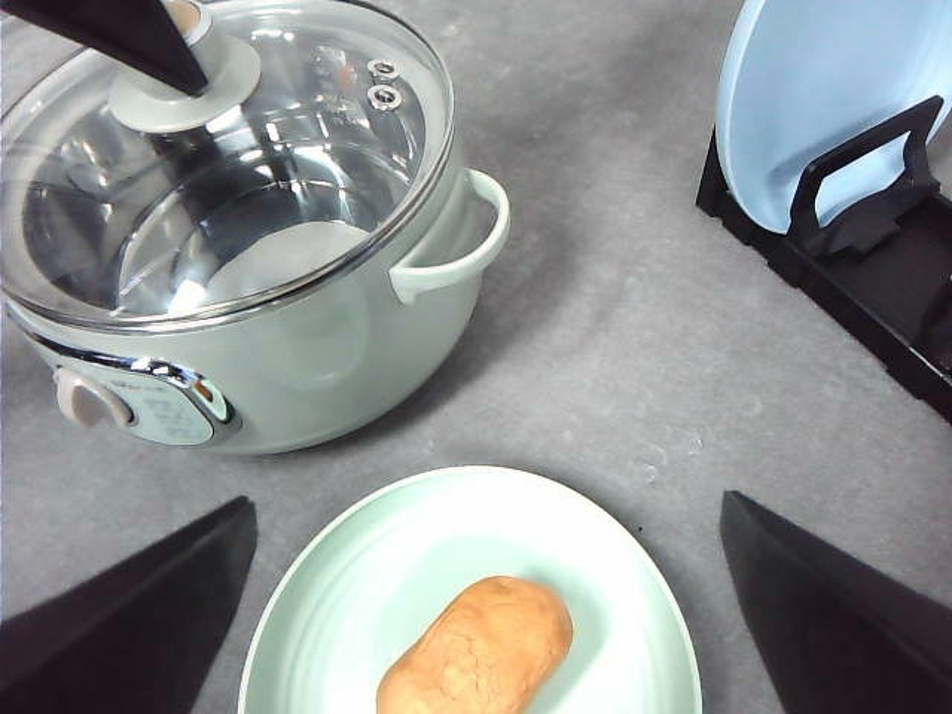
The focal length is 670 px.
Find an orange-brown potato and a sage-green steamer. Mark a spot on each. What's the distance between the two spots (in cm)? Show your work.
Orange-brown potato: at (476, 646), depth ≈ 27.1 cm
Sage-green steamer: at (327, 357), depth ≈ 31.2 cm
Gap in the image plane ≈ 13.5 cm
Depth gap = 31.2 − 27.1 = 4.1 cm
Total distance = √(gap in the image plane² + depth gap²) = √(13.5² + 4.1²) = 14.1 cm
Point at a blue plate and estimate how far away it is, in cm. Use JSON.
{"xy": [818, 104], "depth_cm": 40.4}
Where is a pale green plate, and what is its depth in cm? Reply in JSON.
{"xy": [372, 564], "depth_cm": 33.9}
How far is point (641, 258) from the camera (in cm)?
44.7
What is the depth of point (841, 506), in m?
0.348
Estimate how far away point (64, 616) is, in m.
0.081
